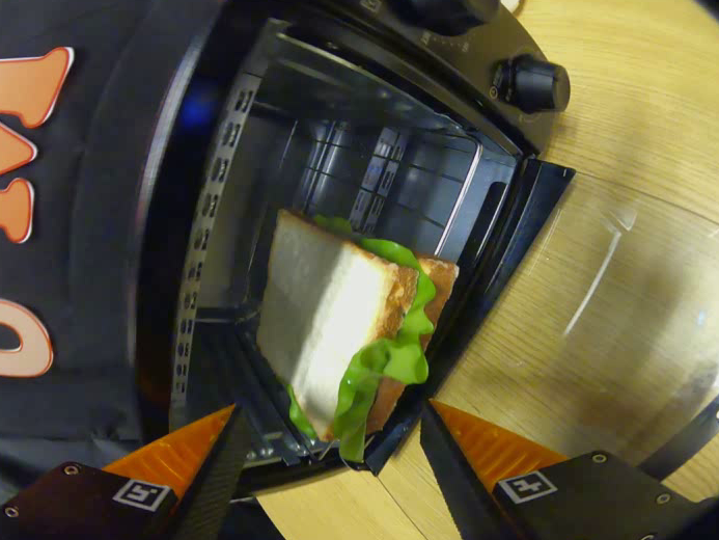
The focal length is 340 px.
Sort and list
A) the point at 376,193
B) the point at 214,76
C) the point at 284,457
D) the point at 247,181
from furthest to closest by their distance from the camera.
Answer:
1. the point at 247,181
2. the point at 376,193
3. the point at 284,457
4. the point at 214,76

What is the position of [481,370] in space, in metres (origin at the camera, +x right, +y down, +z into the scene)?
(0.082, 0.074, 0.205)

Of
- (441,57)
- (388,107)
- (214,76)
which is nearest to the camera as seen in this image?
(214,76)

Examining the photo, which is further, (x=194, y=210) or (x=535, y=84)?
(x=535, y=84)

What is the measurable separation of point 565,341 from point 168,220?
0.650 feet

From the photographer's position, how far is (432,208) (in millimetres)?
206

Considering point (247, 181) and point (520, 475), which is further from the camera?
point (247, 181)

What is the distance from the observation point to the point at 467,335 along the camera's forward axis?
0.189 meters

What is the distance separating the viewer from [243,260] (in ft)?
0.975

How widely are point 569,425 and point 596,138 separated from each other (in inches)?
7.53

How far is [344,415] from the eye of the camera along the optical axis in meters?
0.131

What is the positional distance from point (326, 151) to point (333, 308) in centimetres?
19.3

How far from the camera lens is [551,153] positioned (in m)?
0.174

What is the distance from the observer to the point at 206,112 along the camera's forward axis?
67 mm

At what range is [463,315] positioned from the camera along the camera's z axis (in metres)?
0.190

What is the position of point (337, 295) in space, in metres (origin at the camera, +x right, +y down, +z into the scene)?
(-0.009, 0.012, 0.138)

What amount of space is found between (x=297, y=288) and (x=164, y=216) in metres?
0.091

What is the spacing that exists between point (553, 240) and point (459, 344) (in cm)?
9.0

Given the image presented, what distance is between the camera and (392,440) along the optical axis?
8.16 inches

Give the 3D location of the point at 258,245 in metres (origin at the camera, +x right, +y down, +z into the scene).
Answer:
(-0.092, -0.026, 0.301)

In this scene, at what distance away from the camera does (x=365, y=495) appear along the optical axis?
0.257 m

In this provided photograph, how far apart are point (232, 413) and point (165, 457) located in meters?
0.046
